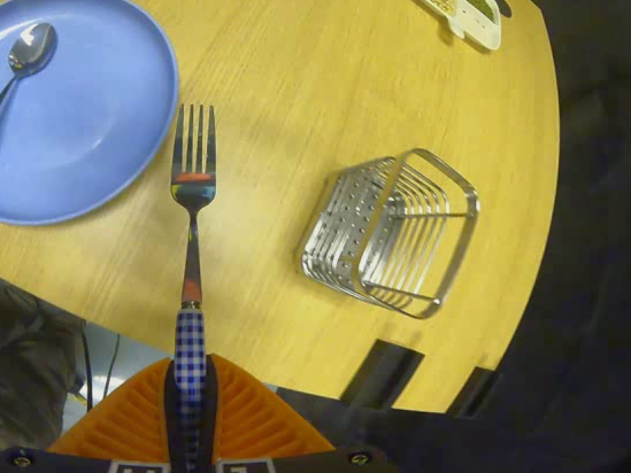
Which of pixel (x=76, y=439) and pixel (x=260, y=1) is the camera farther from? Answer in a sentence.
My answer is pixel (x=260, y=1).
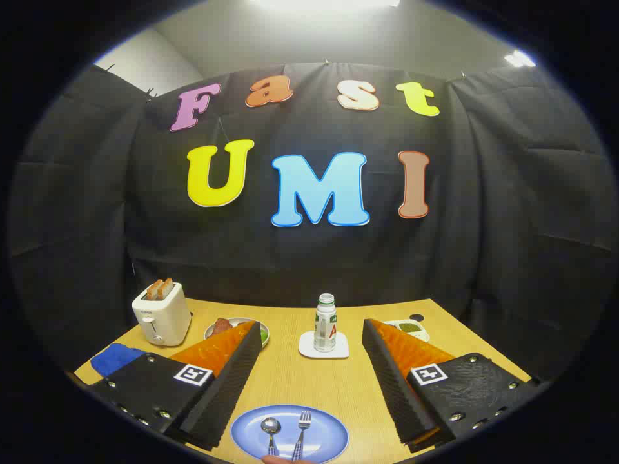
Which of pixel (x=436, y=206) and pixel (x=363, y=366) is the camera farther from? Answer in a sentence.
My answer is pixel (x=436, y=206).
